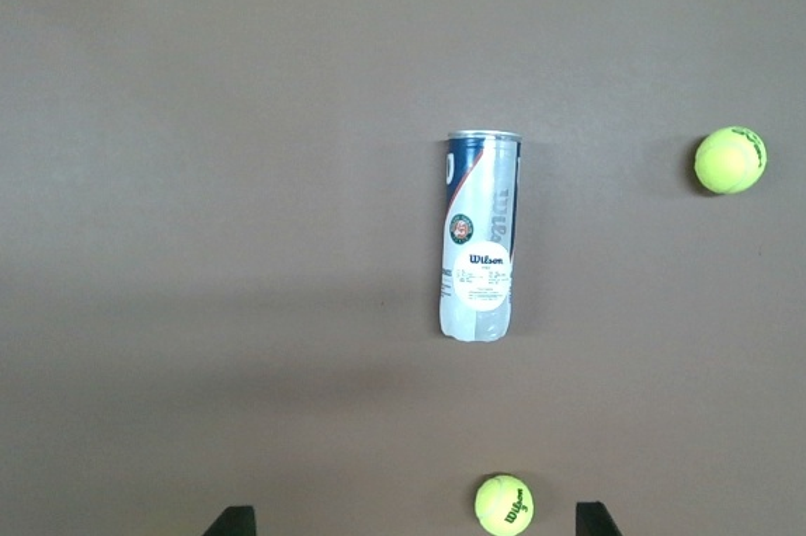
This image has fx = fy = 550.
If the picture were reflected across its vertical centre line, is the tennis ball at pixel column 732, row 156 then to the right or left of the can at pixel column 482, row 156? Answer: left
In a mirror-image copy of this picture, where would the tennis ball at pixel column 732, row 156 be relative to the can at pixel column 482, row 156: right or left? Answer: left
